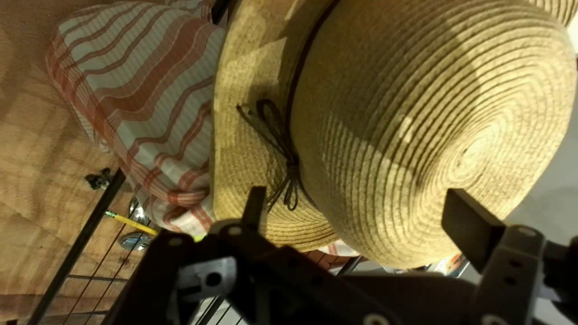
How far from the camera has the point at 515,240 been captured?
0.109 metres

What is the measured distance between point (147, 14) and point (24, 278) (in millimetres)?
530

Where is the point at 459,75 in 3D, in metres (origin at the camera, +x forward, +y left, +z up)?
(0.132, -0.067, 0.036)

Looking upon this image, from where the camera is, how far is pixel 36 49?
428 mm

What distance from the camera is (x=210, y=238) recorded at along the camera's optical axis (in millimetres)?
117

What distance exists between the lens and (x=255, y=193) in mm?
146

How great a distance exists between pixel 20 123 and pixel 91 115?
0.771 feet

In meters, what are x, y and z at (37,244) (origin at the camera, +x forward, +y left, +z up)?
(0.562, 0.430, -0.136)

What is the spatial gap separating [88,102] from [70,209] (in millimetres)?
323

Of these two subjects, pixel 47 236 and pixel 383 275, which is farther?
pixel 47 236

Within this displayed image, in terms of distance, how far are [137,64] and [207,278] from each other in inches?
11.00

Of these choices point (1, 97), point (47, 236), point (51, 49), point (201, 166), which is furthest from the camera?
point (47, 236)

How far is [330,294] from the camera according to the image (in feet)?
0.255

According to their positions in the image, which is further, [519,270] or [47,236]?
[47,236]

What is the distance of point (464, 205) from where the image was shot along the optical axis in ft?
0.461

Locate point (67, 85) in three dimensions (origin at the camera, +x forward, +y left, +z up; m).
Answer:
(0.347, 0.234, 0.082)

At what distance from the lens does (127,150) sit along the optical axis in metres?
0.276

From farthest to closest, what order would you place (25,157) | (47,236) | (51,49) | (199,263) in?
(47,236), (25,157), (51,49), (199,263)

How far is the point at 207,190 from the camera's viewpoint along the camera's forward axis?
254 millimetres

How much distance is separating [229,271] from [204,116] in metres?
0.166

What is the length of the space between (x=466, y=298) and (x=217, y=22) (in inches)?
14.73

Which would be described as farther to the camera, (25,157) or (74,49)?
(25,157)

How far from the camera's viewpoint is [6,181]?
1.578ft
